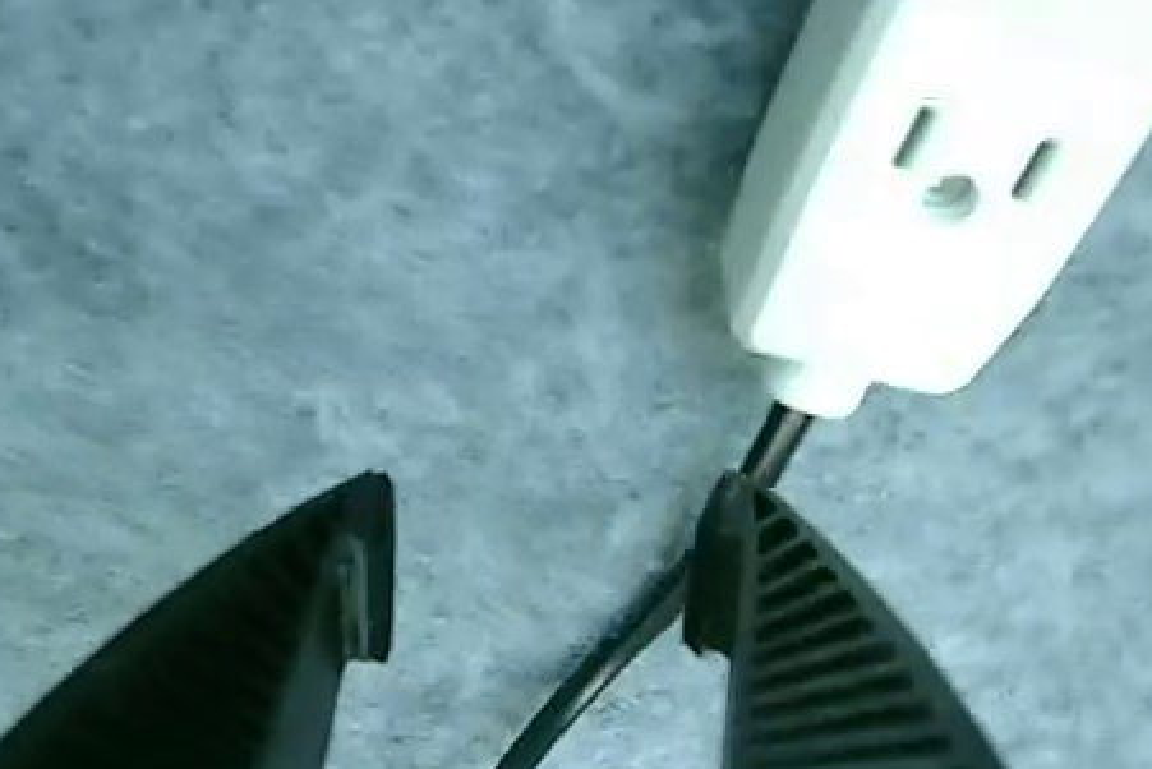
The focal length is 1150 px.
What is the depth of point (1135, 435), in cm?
14.9
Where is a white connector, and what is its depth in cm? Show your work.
Pixel: (997, 42)
Edge pixels: (778, 90), (1090, 224)
Span in pixels = √((1090 - 778)² + (224 - 90)²) = 340 px
Real span ≈ 3.2 cm
Distance = focal length · real span / span in pixels = 1150 · 3.2 / 340 = 10.8 cm
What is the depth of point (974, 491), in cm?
15.5
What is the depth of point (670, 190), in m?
0.131
